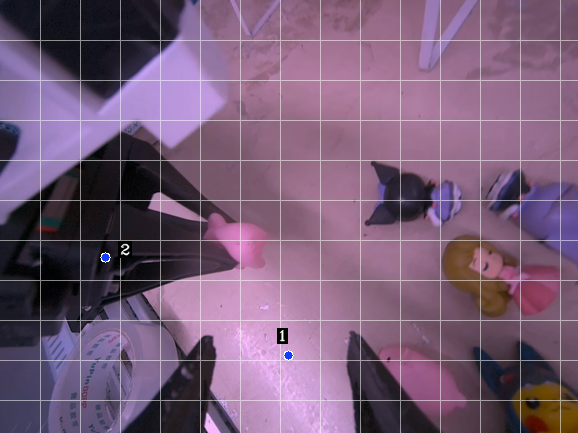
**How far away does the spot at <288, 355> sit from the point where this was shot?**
20.7 cm

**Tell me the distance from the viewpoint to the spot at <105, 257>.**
9.7 cm

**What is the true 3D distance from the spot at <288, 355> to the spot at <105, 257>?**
16.3 cm

